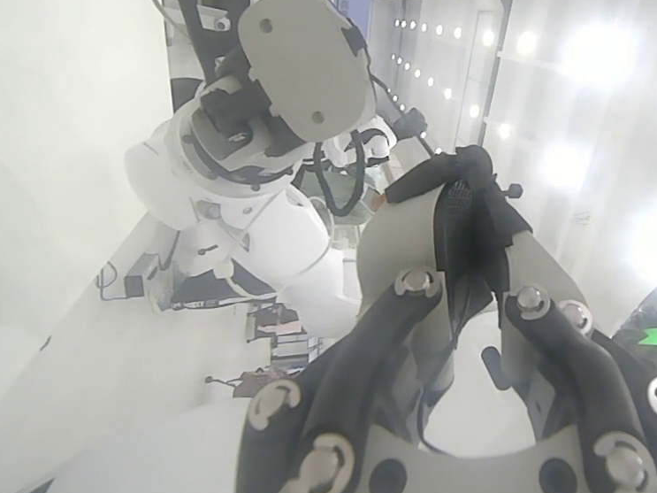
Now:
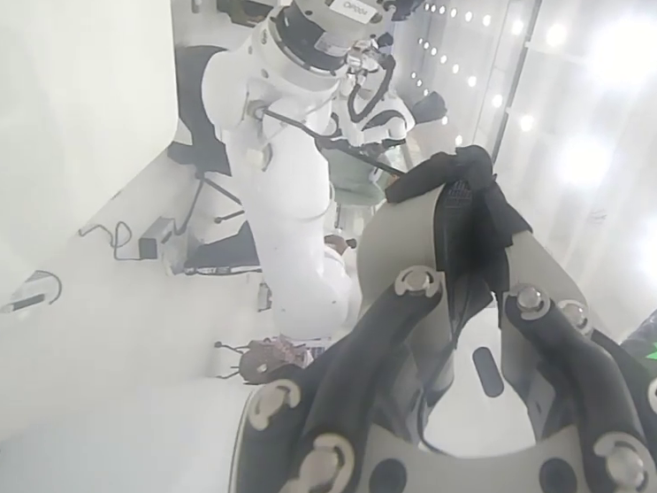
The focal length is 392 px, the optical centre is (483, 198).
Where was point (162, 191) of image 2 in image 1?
[144, 228]
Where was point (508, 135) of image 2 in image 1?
[488, 144]
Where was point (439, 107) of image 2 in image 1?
[419, 122]
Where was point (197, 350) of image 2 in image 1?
[190, 386]
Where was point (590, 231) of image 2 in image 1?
[576, 232]
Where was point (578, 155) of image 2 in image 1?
[559, 158]
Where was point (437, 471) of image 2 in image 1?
on the gripper
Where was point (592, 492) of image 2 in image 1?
on the gripper
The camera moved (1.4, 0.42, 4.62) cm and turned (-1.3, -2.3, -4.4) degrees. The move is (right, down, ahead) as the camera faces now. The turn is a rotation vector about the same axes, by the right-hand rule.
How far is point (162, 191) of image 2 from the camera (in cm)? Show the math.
Same point in image 1: (144, 228)
Lens distortion: small
Corrected for the turn = (144, 228) rotated by (1.3, 2.3, 4.4) degrees = (170, 194)
Shift in x = 170 - 162 = 8 px, too small to triangulate
Estimated depth: about 231.5 cm
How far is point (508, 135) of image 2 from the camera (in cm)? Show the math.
Same point in image 1: (488, 144)
Lens distortion: small
Corrected for the turn = (488, 144) rotated by (1.3, 2.3, 4.4) degrees = (508, 136)
Shift in y = 136 - 135 = 1 px, too small to triangulate
Estimated depth: about 674.9 cm
